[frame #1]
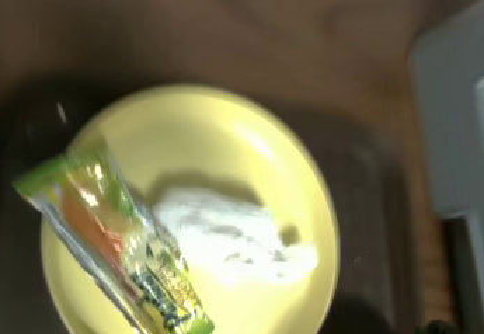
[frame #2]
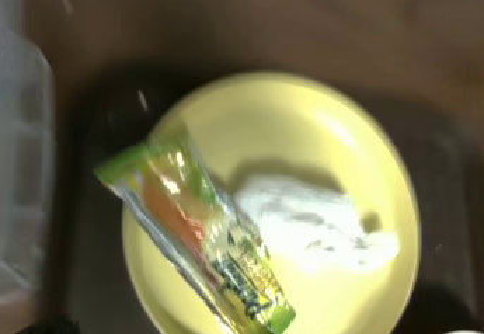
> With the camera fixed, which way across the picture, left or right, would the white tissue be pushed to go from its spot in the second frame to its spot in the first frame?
left
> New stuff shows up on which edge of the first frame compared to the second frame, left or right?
right
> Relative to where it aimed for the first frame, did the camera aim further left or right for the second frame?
left
